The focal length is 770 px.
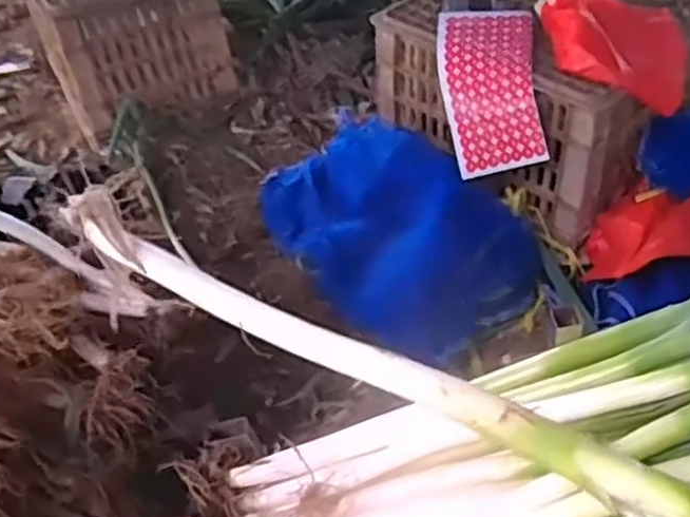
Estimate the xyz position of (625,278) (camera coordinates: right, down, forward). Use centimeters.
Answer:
(44.2, 3.0, 116.8)

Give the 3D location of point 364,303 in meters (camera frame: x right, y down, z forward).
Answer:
(0.036, 0.073, 1.262)

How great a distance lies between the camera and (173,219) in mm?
1524

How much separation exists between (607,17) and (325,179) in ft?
1.89

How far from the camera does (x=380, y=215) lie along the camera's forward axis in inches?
53.65

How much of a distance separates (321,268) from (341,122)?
36.9cm

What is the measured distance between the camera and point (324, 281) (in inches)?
51.43

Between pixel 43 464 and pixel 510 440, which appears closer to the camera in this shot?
pixel 510 440

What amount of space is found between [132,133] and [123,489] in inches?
35.17

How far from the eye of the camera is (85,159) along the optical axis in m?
1.62

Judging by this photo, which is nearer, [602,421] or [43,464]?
[602,421]

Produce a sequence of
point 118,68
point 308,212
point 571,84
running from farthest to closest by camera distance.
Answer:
point 118,68
point 308,212
point 571,84

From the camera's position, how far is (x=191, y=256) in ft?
4.55

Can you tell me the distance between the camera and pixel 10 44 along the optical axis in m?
2.03

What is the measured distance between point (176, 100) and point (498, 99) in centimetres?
75.9

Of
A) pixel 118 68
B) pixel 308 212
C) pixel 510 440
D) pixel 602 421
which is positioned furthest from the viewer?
pixel 118 68

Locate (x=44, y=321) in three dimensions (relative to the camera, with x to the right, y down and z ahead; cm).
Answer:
(-30.3, 6.6, 85.1)

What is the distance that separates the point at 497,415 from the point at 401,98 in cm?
111.8

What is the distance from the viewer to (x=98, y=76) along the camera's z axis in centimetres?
163.9

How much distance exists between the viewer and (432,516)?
671 millimetres

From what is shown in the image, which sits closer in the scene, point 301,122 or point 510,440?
point 510,440

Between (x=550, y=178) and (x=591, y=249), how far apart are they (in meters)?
0.16

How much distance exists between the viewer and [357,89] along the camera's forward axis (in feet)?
5.82
